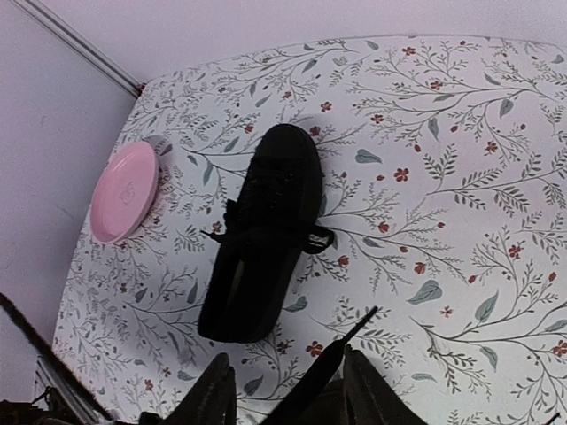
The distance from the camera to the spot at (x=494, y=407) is 18.3 centimetres.
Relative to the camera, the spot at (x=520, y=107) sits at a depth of 26.0 centimetres.
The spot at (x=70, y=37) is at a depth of 49.1 centimetres.
